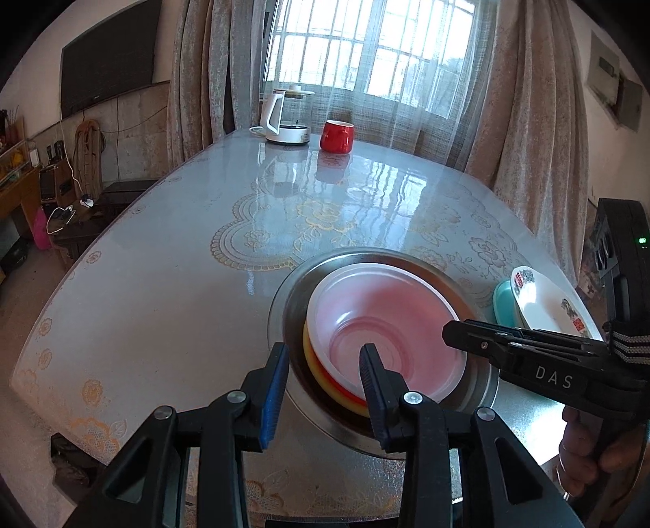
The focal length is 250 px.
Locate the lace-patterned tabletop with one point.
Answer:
(162, 284)

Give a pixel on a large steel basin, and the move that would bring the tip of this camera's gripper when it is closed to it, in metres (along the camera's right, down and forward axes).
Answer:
[280, 309], offset (-0.027, -0.018, 0.029)

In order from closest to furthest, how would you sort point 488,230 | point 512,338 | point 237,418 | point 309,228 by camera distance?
point 237,418 < point 512,338 < point 309,228 < point 488,230

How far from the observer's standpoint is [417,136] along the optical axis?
3.240 feet

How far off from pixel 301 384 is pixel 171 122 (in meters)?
1.356

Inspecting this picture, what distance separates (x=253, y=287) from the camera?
239 mm

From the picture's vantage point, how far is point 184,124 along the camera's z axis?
893 mm

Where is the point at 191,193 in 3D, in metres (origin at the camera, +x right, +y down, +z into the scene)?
(-0.224, -0.154, 0.362)

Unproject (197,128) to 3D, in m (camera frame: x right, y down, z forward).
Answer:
(-0.607, -0.749, 0.927)

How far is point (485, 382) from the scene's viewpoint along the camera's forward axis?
141 mm

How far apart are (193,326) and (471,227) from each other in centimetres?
50.9

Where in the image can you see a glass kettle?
[288, 118]

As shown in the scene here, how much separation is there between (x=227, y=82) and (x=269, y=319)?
1101mm

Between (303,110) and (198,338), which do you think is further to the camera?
(303,110)

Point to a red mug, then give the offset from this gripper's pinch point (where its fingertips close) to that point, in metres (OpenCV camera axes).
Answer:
(337, 136), offset (0.038, -0.418, 0.441)

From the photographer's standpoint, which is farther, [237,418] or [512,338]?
[512,338]

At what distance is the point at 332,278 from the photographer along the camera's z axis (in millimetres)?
175

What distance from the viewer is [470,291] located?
0.950 feet

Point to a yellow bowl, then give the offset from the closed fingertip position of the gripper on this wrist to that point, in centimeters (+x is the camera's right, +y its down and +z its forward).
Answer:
[315, 366], offset (-0.4, 1.1, 0.3)

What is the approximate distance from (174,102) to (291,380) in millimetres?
1332

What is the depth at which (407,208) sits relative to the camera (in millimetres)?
435

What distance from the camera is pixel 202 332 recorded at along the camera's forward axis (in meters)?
0.194

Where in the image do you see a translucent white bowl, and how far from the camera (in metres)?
(386,325), 0.202 metres
